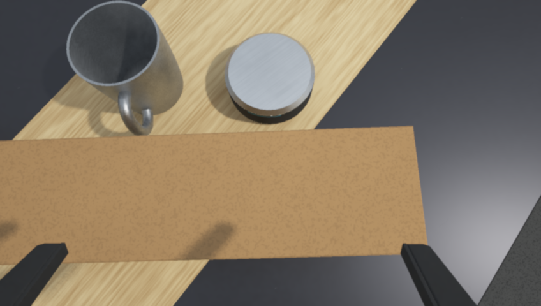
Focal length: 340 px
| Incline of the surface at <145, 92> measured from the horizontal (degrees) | 88 |
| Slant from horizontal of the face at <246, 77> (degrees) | 0 |
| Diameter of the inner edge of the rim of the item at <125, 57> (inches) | 2.8 |
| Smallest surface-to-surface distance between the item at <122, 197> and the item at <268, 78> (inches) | 1.9 |
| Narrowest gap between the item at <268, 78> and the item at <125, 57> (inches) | 1.8 |
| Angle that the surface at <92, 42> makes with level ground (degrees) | 88 |
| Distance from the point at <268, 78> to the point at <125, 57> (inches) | 5.9 |
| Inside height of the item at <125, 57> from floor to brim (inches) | 3.3 |
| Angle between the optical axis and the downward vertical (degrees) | 13 |
